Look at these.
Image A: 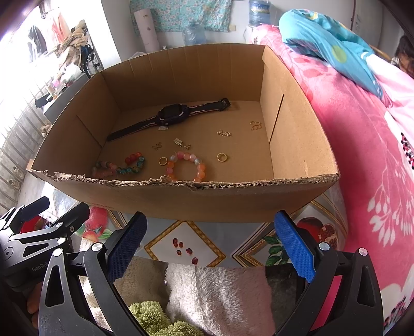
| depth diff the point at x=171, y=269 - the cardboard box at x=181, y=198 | 7.6 centimeters |
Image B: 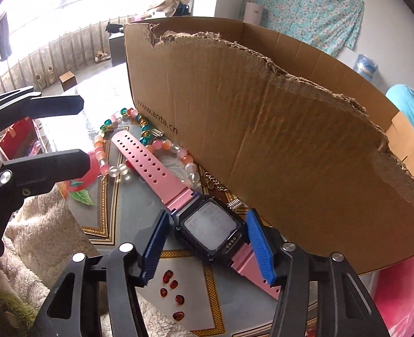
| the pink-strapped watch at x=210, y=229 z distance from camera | 8.7 centimeters |
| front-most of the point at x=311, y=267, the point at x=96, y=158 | The point at x=311, y=267 |
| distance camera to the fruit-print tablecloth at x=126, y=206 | 10.3 centimeters |
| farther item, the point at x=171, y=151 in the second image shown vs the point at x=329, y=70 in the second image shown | The point at x=329, y=70 in the second image shown |
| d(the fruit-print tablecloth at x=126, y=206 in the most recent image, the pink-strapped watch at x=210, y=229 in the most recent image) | 5.8 centimeters |
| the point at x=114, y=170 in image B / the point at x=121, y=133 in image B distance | 3.6 centimeters |
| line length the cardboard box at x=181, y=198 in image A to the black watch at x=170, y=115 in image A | 22.2 centimeters |
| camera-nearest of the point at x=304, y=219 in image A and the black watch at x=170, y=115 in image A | The point at x=304, y=219 in image A |
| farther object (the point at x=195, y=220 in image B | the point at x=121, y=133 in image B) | The point at x=121, y=133 in image B |
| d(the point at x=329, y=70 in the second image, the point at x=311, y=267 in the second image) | 29.5 centimeters |
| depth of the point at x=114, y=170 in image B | 11.3 centimeters |
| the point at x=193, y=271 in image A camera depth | 18.3 centimeters |
